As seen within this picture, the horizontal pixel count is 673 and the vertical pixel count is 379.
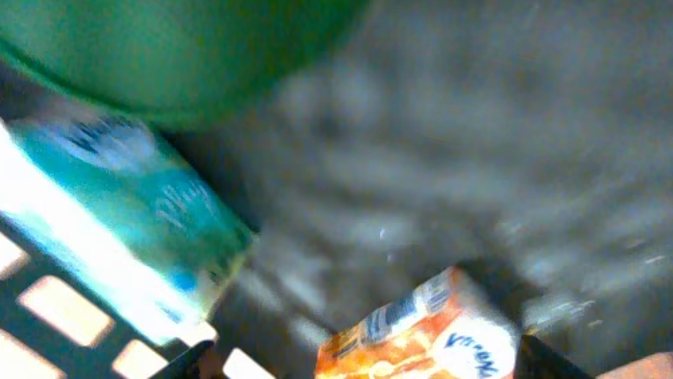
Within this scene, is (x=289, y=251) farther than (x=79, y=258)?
Yes

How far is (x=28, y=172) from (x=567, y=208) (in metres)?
0.163

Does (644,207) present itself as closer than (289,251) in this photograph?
Yes

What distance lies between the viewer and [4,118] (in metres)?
0.159

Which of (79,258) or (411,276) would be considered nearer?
(79,258)

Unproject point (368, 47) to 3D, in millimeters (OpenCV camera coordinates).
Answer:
(10, -44, 137)

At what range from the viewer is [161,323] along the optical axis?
136mm

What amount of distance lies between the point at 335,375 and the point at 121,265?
8.7cm

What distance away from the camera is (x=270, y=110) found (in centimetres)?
15.4

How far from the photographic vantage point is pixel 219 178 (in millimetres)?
170

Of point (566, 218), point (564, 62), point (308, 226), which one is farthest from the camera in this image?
point (308, 226)

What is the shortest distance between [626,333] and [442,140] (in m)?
0.103

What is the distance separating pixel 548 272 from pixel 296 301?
0.104 meters

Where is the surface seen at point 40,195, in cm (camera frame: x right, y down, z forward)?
(-7.9, 0.2, 12.3)

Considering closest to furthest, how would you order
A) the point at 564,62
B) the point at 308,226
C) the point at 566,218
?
the point at 564,62
the point at 566,218
the point at 308,226

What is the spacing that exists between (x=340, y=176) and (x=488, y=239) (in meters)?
0.059

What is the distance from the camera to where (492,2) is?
12.4 cm

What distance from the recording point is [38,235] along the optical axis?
0.430 feet

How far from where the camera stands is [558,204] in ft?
0.478

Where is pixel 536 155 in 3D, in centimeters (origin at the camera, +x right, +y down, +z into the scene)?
(6.6, -1.1, 14.0)

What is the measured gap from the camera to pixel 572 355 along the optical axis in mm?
164

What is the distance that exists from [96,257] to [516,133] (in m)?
0.133

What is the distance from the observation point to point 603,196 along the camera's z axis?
14.1 centimetres
